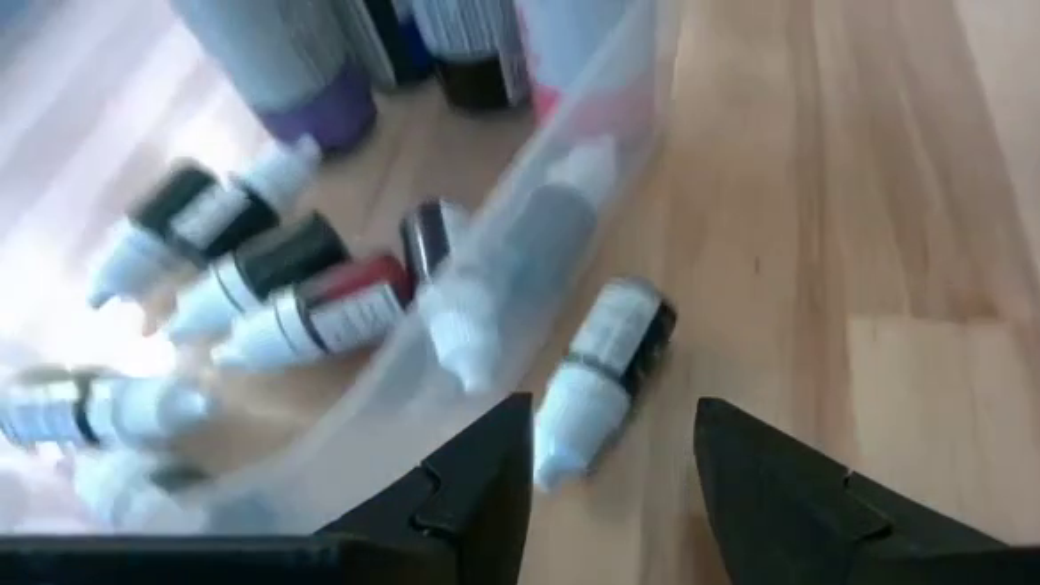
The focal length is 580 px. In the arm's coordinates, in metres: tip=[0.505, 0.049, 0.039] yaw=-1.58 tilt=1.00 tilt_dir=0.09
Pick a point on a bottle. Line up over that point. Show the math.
Bottle: pixel (623, 338)
Where the gripper would land: (635, 482)
Error right in the image: about 0.000 m
Error up in the image: about 0.027 m
Image right, in the arm's axes = (cos(yaw), sin(yaw)) = (cos(-1.58), sin(-1.58)) = (-0.009, -1.000)
Image up, in the arm's axes = (-sin(yaw), cos(yaw)) = (1.000, -0.009)
Move = error right * image right + error up * image up = 0.000 * (-0.009, -1.000) + 0.027 * (1.000, -0.009) = (0.027, 0.000) m
Goal = tip + move = (0.505, 0.049) + (0.027, 0.000) = (0.532, 0.049) m
Distance to move = sqrt(0.027^2 + 0.000^2) = 0.027 m
Already lined up (within 0.02 m)? 0.027 >= 0.02, so no
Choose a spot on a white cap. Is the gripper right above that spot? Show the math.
White cap: pixel (578, 420)
Where the gripper would land: (635, 482)
Error right in the image: about -0.011 m
Error up in the image: about 0.008 m
Image right, in the arm's axes = (cos(yaw), sin(yaw)) = (cos(-1.58), sin(-1.58)) = (-0.009, -1.000)
Image up, in the arm's axes = (-sin(yaw), cos(yaw)) = (1.000, -0.009)
Move = error right * image right + error up * image up = -0.011 * (-0.009, -1.000) + 0.008 * (1.000, -0.009) = (0.008, 0.011) m
Goal = tip + move = (0.505, 0.049) + (0.008, 0.011) = (0.513, 0.060) m
Distance to move = sqrt(0.008^2 + 0.011^2) = 0.014 m
Lined up (within 0.02 m)? 0.014 < 0.02, so yes
